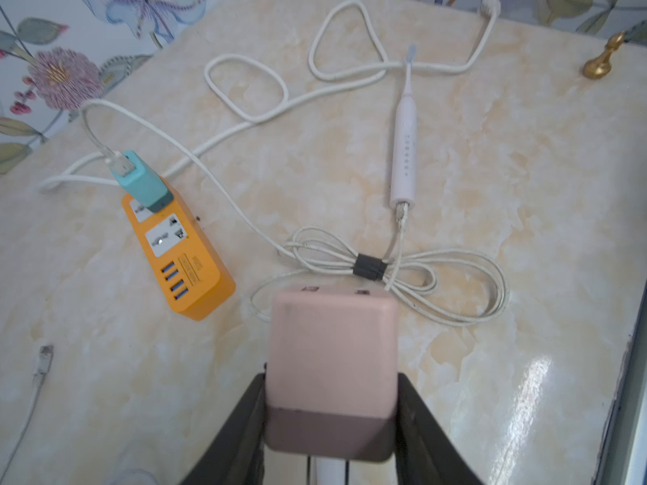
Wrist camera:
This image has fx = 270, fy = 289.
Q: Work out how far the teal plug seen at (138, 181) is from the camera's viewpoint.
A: Looks like 25.2 cm.
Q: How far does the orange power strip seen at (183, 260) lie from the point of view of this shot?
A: Somewhere near 25.7 cm.
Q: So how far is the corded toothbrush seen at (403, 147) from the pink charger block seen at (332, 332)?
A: It comes to 24.8 cm.
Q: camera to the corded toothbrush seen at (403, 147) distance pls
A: About 28.0 cm from the camera.
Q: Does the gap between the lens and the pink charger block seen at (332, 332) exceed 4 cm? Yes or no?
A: yes
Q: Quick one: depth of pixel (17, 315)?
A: 29.9 cm.
